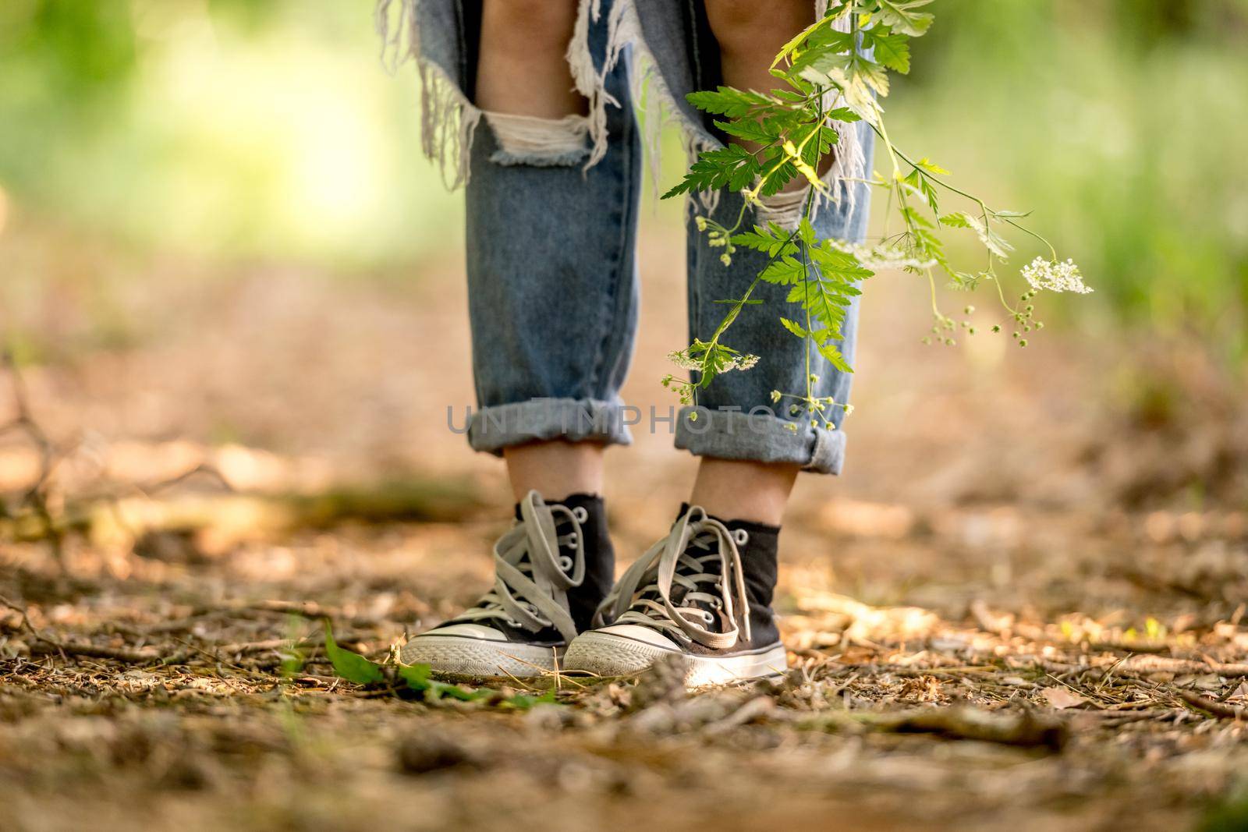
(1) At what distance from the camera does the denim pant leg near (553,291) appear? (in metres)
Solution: About 1.73 metres.
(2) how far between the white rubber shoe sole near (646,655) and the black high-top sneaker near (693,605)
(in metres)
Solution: About 0.08 metres.
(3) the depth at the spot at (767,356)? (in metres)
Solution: About 1.62 metres.
